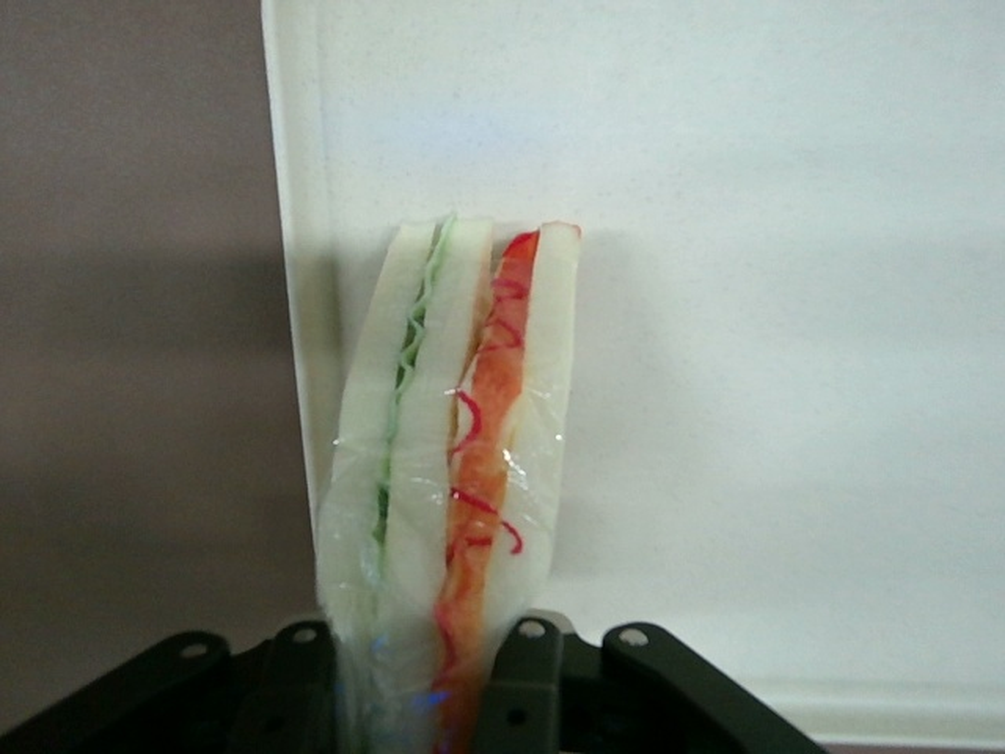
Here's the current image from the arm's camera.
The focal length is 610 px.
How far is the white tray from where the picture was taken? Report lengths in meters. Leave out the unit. 0.199
